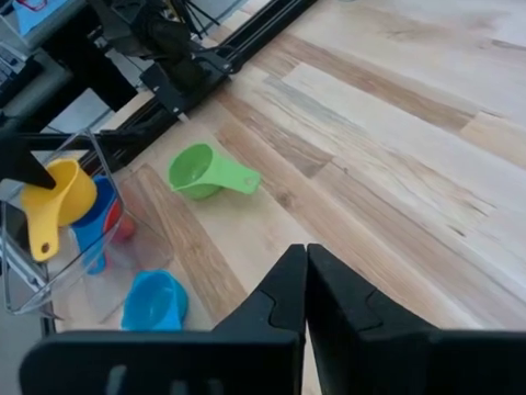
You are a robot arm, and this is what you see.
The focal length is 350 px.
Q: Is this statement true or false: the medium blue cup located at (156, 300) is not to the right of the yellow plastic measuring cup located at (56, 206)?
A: false
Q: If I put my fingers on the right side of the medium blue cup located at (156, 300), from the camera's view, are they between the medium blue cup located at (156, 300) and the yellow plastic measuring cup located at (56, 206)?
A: no
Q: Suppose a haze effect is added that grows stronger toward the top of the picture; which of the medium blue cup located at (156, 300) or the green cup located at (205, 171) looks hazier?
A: the green cup
